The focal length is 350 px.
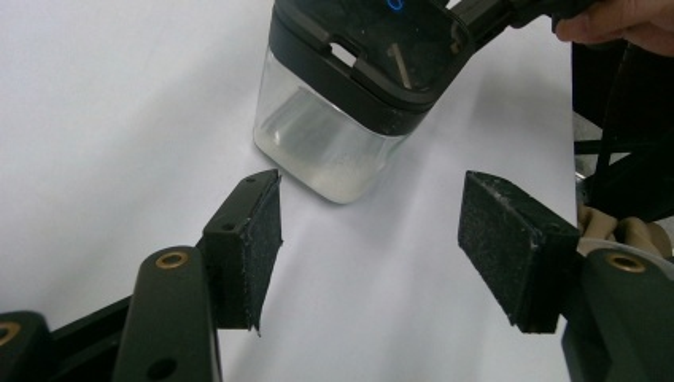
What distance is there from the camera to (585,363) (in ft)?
0.21

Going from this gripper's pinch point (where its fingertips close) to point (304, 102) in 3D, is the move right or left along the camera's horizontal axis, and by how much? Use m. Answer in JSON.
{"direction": "left", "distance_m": 0.024}

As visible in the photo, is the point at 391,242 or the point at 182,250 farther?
the point at 391,242

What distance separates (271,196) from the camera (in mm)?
95

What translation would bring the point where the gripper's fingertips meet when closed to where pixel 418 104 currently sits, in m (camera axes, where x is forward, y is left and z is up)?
(0.018, -0.021, 0.035)

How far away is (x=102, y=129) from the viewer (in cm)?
17.2

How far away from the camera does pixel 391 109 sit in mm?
133

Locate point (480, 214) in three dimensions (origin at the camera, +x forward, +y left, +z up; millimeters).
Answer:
(94, -39, -6)

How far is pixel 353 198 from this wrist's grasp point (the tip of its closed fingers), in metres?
0.08

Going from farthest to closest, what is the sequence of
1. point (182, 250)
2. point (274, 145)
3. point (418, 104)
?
point (274, 145), point (418, 104), point (182, 250)

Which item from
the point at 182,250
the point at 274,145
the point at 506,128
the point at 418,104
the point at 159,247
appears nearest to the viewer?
the point at 182,250

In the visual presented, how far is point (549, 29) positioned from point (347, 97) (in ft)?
1.15

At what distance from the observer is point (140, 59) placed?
0.20m

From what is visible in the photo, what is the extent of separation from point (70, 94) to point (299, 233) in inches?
5.41

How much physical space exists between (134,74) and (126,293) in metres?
0.12

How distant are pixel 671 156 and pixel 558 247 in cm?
44.4

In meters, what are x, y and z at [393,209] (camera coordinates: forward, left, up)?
(0.205, -0.033, -0.011)

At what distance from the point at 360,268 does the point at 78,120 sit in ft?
0.53

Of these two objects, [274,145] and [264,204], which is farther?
[274,145]

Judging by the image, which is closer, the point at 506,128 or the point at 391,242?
the point at 391,242

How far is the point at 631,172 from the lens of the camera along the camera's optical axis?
406 millimetres

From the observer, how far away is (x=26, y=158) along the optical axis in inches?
6.10

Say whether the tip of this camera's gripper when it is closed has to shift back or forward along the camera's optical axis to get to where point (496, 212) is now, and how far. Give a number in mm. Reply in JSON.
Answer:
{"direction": "back", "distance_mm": 26}

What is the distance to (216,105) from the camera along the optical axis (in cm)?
20.0

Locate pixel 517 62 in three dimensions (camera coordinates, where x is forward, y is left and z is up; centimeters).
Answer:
(32.0, -16.8, 12.0)

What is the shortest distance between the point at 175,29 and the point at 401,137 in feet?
0.54

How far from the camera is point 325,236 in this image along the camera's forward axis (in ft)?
0.60
